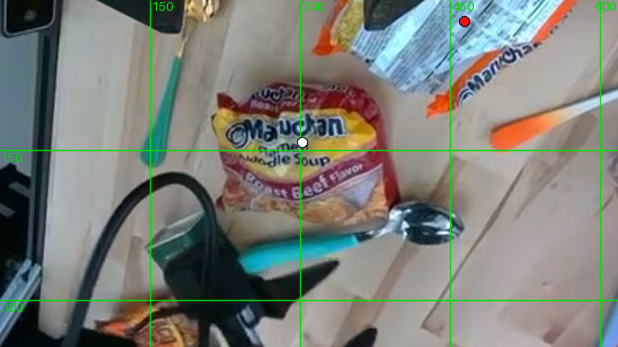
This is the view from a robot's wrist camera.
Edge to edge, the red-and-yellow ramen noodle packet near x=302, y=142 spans 11.7 cm.
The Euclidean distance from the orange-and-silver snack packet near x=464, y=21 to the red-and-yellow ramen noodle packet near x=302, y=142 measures 12.6 cm.
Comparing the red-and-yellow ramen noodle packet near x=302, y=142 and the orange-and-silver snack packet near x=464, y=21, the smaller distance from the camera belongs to the orange-and-silver snack packet.
